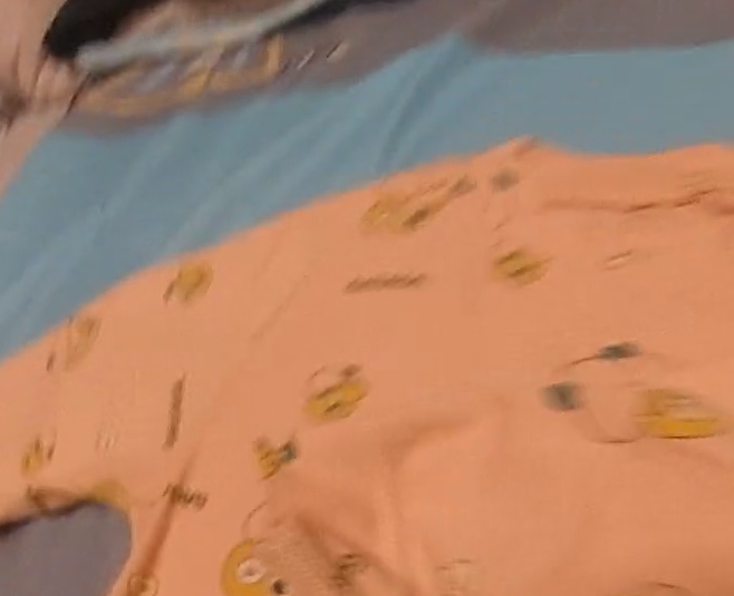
Check: the surface at (570, 479) nearer than 7.7 centimeters to camera?
Nope
In this picture, how far from the camera is the surface at (108, 80)? Give it in cm.
65.6
Roughly how far is the surface at (475, 460) from the surface at (635, 38) in the actual scene? Give it in cm.
27.3
i need the depth for the surface at (399, 59)
Give it in cm.
40.6
What depth would a depth sensor at the camera report for the surface at (475, 460)? Give it in cm.
20.7
How far back from the lens is the surface at (635, 38)? Give it in cm.
35.0
Can you tell how far the surface at (376, 559) is from the camera? Give it in cm.
19.8
Give me the range from the camera to the surface at (164, 68). Give it in cm.
64.6
